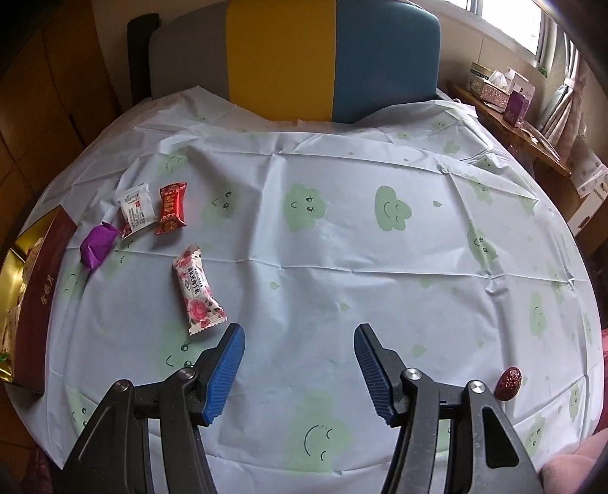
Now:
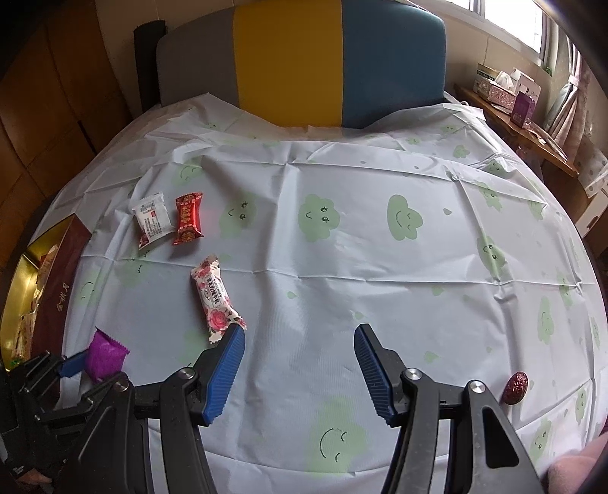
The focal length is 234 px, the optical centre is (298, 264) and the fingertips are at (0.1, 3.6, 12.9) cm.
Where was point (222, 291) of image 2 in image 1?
[202, 281]
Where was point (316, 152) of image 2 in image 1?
[303, 142]
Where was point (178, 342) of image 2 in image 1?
[157, 334]
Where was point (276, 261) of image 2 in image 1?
[258, 250]
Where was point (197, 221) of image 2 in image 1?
[181, 211]
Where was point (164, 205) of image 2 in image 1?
[148, 196]
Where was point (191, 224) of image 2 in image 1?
[174, 213]
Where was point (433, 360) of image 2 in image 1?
[422, 353]
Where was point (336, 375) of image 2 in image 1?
[320, 369]
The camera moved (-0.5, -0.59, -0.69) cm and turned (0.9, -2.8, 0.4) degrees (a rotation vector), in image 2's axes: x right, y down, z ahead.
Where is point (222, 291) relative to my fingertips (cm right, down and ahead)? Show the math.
Same point in image 1: (202, 281)
Lens distortion: small
Without the rotation = (202, 281) rotated by (-0.9, 2.8, -0.4) degrees = (215, 285)
Shift in x = 215 - 222 = -7 px, too small to triangulate
Depth: about 19.1 cm
Right of the camera: about -6.5 cm
Down from the camera: about 2.3 cm
From the fingertips = (right, down, depth) - fingertips = (-6.5, 2.3, 19.1) - (0.1, 3.6, 12.9) = (-6.6, -1.3, 6.2) cm
Between the fingers? no
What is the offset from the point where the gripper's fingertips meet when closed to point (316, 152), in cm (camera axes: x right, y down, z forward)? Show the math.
Same point in image 1: (303, 142)
Lens distortion: too large to triangulate
Depth: about 30.9 cm
Right of the camera: about 2.6 cm
Down from the camera: about -16.3 cm
From the fingertips = (right, down, depth) - fingertips = (2.6, -16.3, 30.9) - (0.1, 3.6, 12.9) = (2.5, -19.9, 18.0) cm
Between the fingers? no
